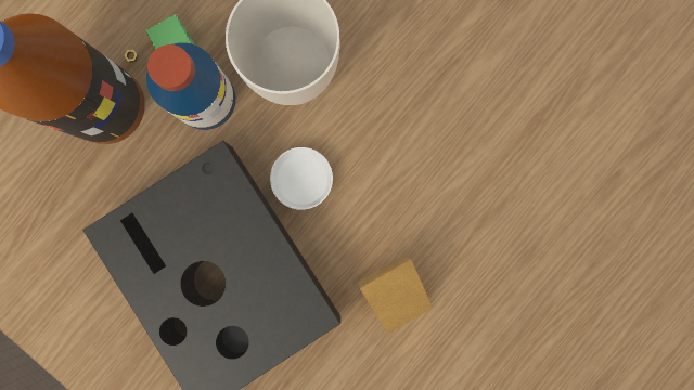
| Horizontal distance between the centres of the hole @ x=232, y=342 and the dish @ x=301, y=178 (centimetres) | 14 |
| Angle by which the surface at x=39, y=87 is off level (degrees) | 64 |
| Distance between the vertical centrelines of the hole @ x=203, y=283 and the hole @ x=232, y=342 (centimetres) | 5 |
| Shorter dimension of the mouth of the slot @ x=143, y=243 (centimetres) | 1 |
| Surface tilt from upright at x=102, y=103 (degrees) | 0 |
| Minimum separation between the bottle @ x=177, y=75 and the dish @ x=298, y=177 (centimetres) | 6 |
